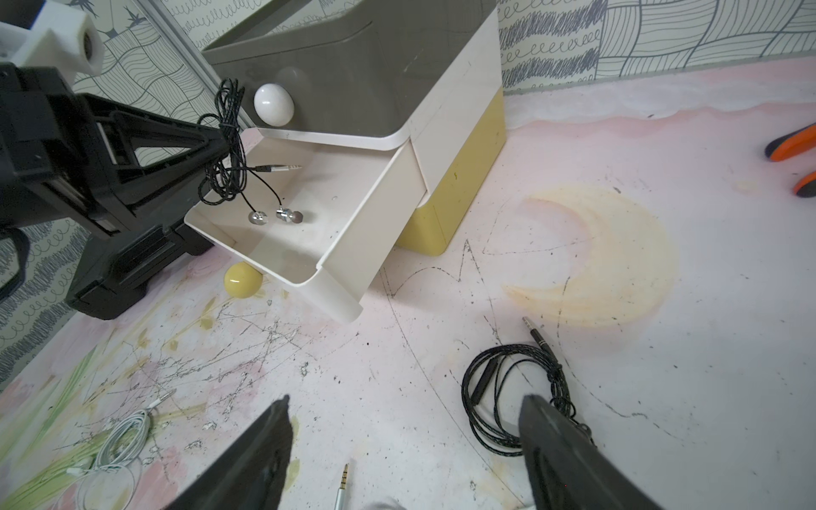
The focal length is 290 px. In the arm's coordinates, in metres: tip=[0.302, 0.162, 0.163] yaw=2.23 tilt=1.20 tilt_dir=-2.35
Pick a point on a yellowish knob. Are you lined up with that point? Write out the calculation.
Yellowish knob: at (242, 277)
Spot straight below the gripper: (470, 467)
Offset right in the picture ~ -0.152 m
Offset up in the picture ~ 0.110 m
Picture right, in the arm's axes = (cos(yaw), sin(yaw)) = (cos(2.23), sin(2.23)) = (-0.612, 0.790)
Picture up, in the arm's axes = (-sin(yaw), cos(yaw)) = (-0.790, -0.612)
Move = offset right * picture right + offset up * picture up = -0.152 * (-0.612, 0.790) + 0.110 * (-0.790, -0.612) = (0.006, -0.187) m
New position = tip + move = (0.302, 0.162) + (0.006, -0.187) = (0.308, -0.025) m
Length of the move = sqrt(0.006**2 + (-0.187)**2) = 0.187 m
Lined up (within 0.02 m)? 0.187 >= 0.02, so no
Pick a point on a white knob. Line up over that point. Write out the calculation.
White knob: at (273, 100)
Spot straight below the gripper: (470, 467)
Offset right in the picture ~ -0.094 m
Offset up in the picture ~ 0.197 m
Picture right, in the arm's axes = (cos(yaw), sin(yaw)) = (cos(2.23), sin(2.23)) = (-0.612, 0.790)
Picture up, in the arm's axes = (-sin(yaw), cos(yaw)) = (-0.790, -0.612)
Move = offset right * picture right + offset up * picture up = -0.094 * (-0.612, 0.790) + 0.197 * (-0.790, -0.612) = (-0.098, -0.195) m
New position = tip + move = (0.302, 0.162) + (-0.098, -0.195) = (0.204, -0.033) m
Length of the move = sqrt((-0.098)**2 + (-0.195)**2) = 0.218 m
Lined up to begin with (within 0.02 m)? 0.218 >= 0.02, so no
